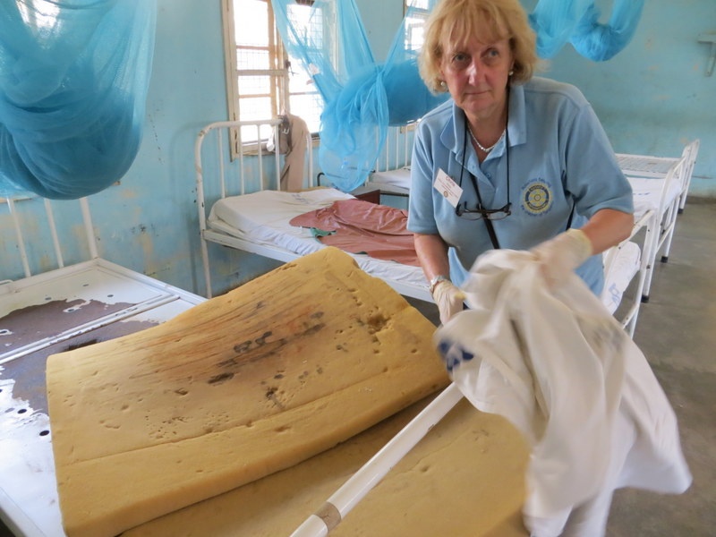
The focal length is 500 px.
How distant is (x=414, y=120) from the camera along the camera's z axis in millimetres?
3172

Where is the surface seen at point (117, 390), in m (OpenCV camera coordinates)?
(-0.49, 0.25, 1.03)

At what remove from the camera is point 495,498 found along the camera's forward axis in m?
0.82

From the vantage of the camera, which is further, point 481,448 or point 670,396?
point 670,396

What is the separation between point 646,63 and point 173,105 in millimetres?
5565

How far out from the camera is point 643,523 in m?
1.75

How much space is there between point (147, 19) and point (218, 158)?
164cm

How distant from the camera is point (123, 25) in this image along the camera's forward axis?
1488 millimetres

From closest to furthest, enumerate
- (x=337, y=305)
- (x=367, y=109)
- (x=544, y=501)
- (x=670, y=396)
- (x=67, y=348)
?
(x=544, y=501)
(x=337, y=305)
(x=67, y=348)
(x=670, y=396)
(x=367, y=109)

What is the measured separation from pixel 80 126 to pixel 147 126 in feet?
4.50

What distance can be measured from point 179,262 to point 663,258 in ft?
12.3

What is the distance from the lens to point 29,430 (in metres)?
1.19

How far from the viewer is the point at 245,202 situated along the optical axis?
3078 mm

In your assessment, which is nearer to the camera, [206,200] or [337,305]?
[337,305]

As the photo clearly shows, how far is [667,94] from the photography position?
586 cm

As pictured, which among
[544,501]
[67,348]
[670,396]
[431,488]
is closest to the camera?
[544,501]

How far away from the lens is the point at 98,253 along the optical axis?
8.80 ft

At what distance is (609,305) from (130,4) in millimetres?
1875

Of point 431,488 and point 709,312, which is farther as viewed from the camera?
point 709,312

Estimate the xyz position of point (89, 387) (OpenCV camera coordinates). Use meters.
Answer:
(-0.56, 0.25, 1.05)

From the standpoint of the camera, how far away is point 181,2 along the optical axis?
2746 mm

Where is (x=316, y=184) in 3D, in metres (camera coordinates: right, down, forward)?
(-0.33, -0.66, 3.97)

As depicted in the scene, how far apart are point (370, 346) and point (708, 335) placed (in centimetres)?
278
